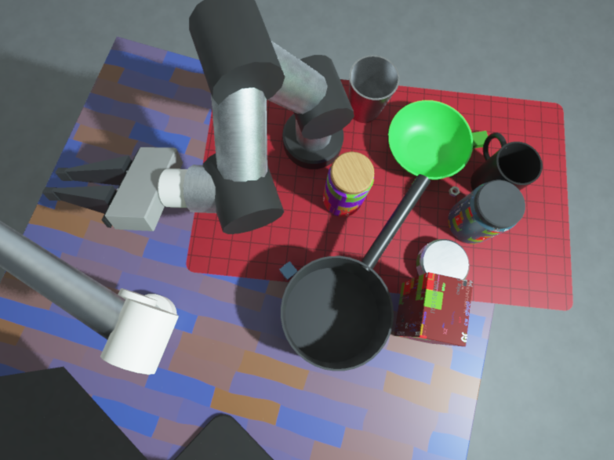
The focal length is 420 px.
Checking point 379,44 against the block at pixel 288,270, the one with less depth is the block at pixel 288,270.
Of the box at pixel 434,309 and the mug at pixel 510,163, the camera is farther from the mug.
The estimated depth of point 197,215 from the camera is 76 cm.
The distance from the camera to the can at pixel 443,259 is 72 cm.
Between point 514,390 and point 119,27, the object deeper in the scene is point 119,27.
Between point 291,65 and point 309,137, the one that comes first in depth is point 291,65.
Looking through the camera, point 352,287 is about 73 cm away.
